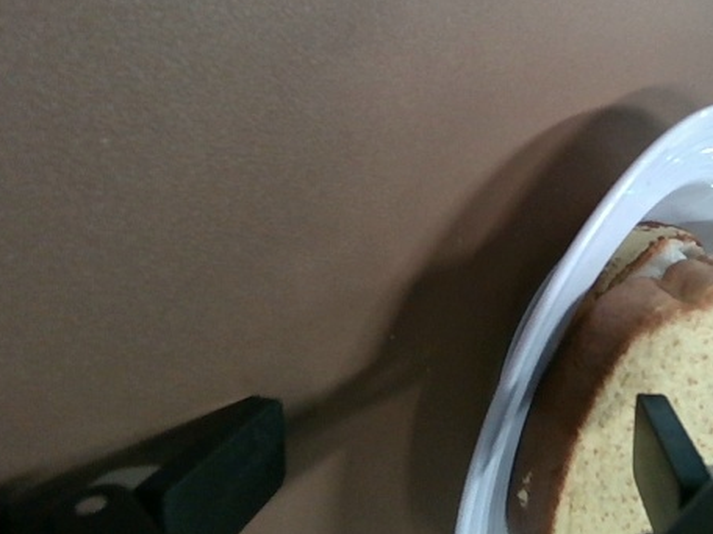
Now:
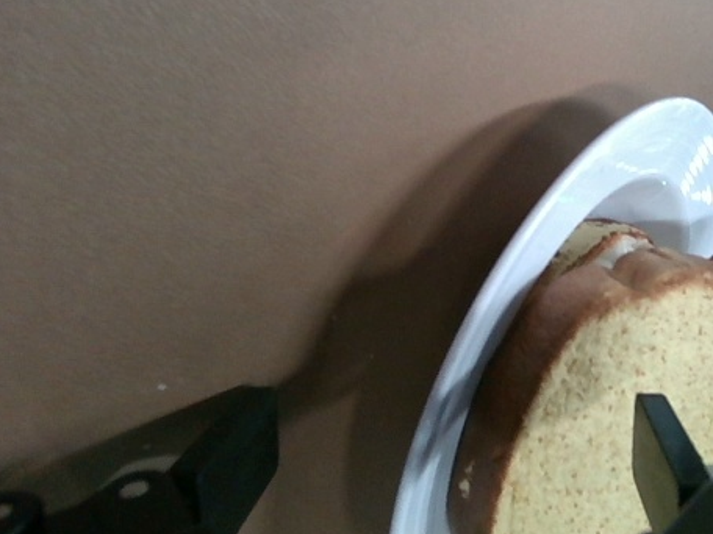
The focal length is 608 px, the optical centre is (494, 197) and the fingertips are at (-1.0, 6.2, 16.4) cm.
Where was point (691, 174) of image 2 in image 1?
out of view
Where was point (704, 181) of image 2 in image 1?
out of view
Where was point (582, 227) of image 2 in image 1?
[631, 234]
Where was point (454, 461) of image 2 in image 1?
[512, 471]
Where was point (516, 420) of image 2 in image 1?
[572, 434]
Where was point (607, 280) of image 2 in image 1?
[657, 293]
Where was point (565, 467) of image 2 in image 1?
[620, 476]
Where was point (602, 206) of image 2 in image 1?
[651, 212]
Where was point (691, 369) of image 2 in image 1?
out of view
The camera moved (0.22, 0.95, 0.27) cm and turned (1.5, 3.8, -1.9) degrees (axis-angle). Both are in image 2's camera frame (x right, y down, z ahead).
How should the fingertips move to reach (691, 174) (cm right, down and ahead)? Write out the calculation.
In image 1: out of view, so can't triangulate
Estimated depth ≈ 24.5 cm
Right of the camera = (x − centre x) × depth / focal length = (691 − 494) × 24.5 / 608 = 7.9 cm
Down from the camera = (y − centre y) × depth / focal length = (174 − 197) × 24.5 / 608 = -0.9 cm
Offset = (right, down, depth) − fingertips = (7.9, -0.9, 24.5) − (-1.0, 6.2, 16.4) = (8.9, -7.1, 8.1) cm
Between the fingers? no
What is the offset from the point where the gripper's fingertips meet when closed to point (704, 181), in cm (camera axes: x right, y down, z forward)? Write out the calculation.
In image 1: out of view, so can't triangulate
Estimated depth ≈ 25.6 cm
Right of the camera = (x − centre x) × depth / focal length = (704 − 494) × 25.6 / 608 = 8.8 cm
Down from the camera = (y − centre y) × depth / focal length = (181 − 197) × 25.6 / 608 = -0.7 cm
Offset = (right, down, depth) − fingertips = (8.8, -0.7, 25.6) − (-1.0, 6.2, 16.4) = (9.8, -6.9, 9.2) cm
Between the fingers? no
